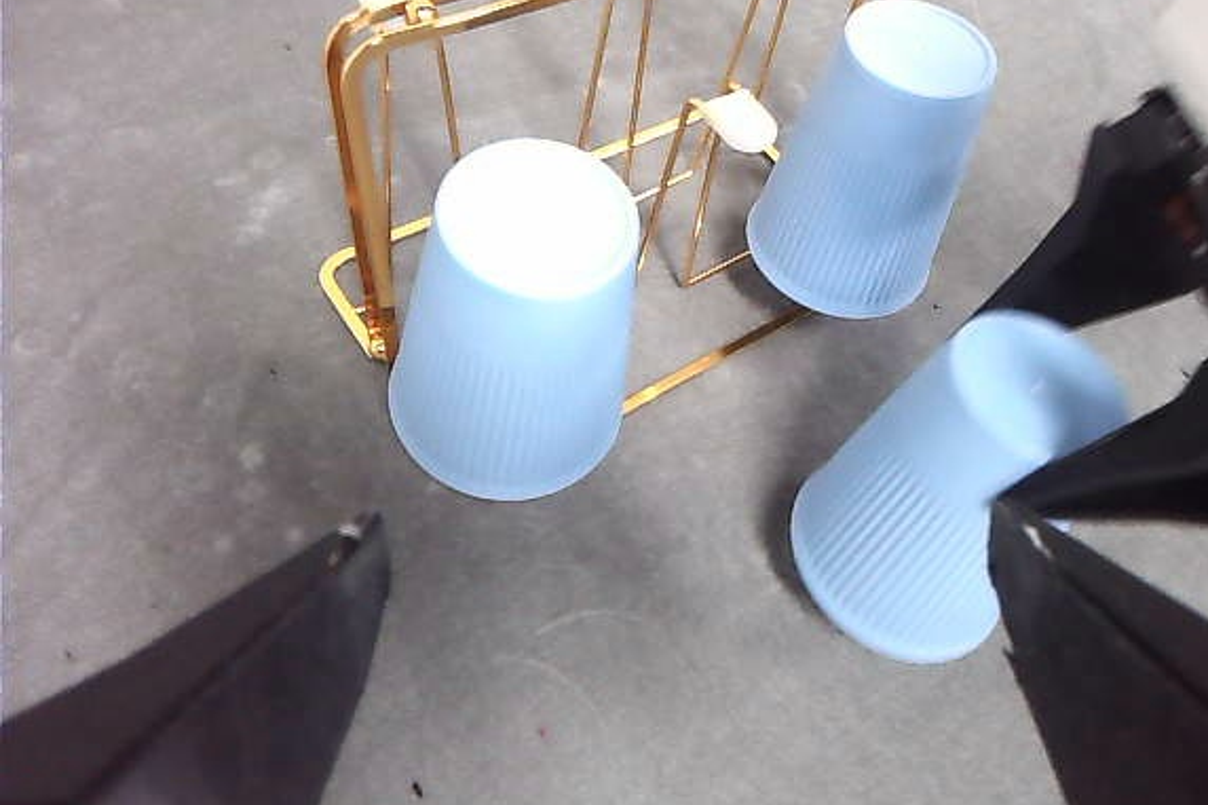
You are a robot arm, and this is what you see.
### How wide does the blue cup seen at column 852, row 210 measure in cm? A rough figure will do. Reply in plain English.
To fit around the blue cup seen at column 852, row 210, the fingers should spread 7cm.

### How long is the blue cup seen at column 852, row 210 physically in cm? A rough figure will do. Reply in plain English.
Based on the photo, the length of the blue cup seen at column 852, row 210 is estimated at 13cm.

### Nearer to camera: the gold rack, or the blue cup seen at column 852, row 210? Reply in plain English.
Comparing the gold rack with the blue cup seen at column 852, row 210, the nearer to the camera is the gold rack.

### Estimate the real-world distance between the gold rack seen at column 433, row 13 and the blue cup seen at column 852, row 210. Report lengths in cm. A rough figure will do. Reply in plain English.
The Euclidean distance from the gold rack seen at column 433, row 13 to the blue cup seen at column 852, row 210 measures 17cm.

